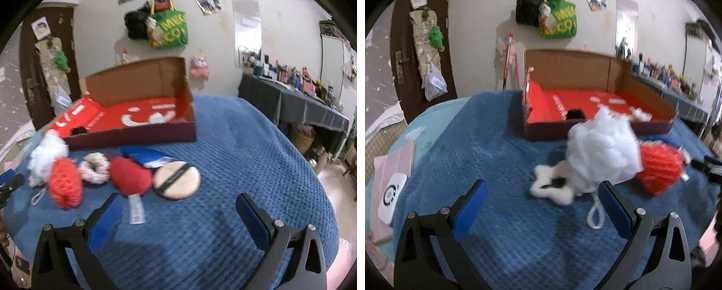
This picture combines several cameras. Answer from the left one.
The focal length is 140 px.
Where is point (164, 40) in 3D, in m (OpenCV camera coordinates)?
(-0.118, -0.924, 0.822)

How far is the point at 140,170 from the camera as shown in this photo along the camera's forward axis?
0.486 feet

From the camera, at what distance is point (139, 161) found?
15.7cm

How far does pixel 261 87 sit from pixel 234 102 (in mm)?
643

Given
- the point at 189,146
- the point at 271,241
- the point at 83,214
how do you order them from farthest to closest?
the point at 189,146
the point at 83,214
the point at 271,241

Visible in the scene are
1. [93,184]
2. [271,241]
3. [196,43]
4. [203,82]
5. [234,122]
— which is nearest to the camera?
[271,241]

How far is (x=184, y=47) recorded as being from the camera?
95.7cm

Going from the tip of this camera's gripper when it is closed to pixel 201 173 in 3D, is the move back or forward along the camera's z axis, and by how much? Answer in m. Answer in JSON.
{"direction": "forward", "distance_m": 0.043}

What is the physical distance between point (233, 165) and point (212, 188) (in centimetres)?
5.1

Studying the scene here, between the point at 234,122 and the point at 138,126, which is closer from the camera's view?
the point at 138,126

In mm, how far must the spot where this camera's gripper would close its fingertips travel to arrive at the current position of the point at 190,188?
20

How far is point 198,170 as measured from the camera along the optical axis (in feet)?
0.578

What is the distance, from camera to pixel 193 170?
0.163m

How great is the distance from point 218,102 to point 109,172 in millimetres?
353

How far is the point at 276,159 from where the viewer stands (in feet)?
0.582

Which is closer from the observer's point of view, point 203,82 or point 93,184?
point 93,184

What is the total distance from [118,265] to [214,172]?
156 mm

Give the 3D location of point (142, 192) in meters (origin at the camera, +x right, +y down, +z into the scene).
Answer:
(-0.040, 0.042, 0.144)

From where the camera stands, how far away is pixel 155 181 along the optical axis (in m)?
0.153

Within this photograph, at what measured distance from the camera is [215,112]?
0.319 meters

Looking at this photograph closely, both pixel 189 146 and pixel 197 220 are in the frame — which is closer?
pixel 197 220

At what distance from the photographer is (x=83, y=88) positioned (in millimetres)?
343

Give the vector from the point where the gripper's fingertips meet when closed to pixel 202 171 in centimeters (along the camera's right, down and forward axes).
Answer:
(2.9, -1.5, 4.6)

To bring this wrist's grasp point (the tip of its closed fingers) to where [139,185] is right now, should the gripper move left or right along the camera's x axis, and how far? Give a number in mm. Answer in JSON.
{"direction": "left", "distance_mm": 44}

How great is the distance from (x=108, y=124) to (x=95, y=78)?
0.223m

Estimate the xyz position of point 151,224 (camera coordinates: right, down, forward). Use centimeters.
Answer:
(-2.8, 7.0, 12.2)

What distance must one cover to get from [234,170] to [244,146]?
65 millimetres
